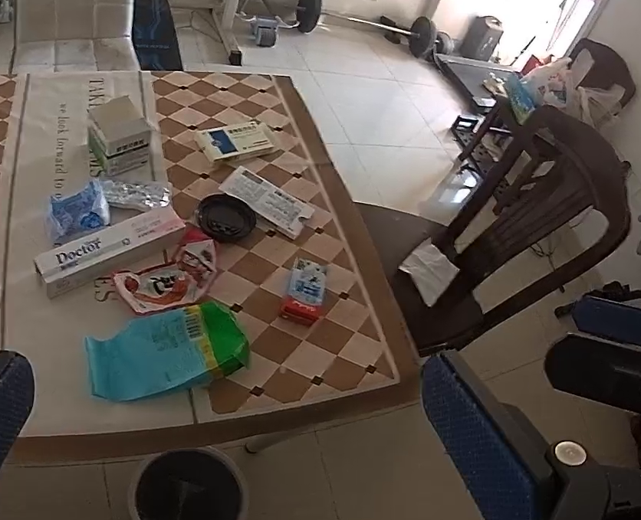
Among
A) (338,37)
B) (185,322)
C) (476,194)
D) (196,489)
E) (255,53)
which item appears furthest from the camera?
(338,37)

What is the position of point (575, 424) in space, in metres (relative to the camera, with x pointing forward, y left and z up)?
(1.612, -1.041, -0.662)

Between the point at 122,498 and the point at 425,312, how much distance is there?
88.3 cm

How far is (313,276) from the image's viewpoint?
2.215 feet

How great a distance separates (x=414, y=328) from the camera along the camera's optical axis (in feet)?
3.773

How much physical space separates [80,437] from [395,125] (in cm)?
215.8

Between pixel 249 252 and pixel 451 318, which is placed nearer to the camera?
pixel 249 252

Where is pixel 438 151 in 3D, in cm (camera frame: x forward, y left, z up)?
(232.4, -61.2, 53.5)

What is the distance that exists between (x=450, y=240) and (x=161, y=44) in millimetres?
1434

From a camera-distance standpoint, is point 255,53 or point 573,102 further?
point 255,53

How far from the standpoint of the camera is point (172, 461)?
0.904 meters

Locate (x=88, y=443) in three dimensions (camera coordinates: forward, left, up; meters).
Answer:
(0.433, 0.235, -0.202)

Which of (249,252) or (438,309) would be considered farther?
(438,309)

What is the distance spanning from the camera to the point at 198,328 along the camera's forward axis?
1.810 ft

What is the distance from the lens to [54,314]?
49.6 cm

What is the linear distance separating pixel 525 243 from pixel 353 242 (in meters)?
0.594

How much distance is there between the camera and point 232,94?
0.897 m

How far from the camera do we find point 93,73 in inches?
30.81

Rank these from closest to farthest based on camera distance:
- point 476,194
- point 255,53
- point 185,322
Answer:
point 185,322
point 476,194
point 255,53

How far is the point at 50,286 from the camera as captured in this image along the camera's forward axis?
0.507 m

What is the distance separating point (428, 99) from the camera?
2.609 metres

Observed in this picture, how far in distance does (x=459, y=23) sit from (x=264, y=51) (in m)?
1.443

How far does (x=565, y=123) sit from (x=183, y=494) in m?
1.262
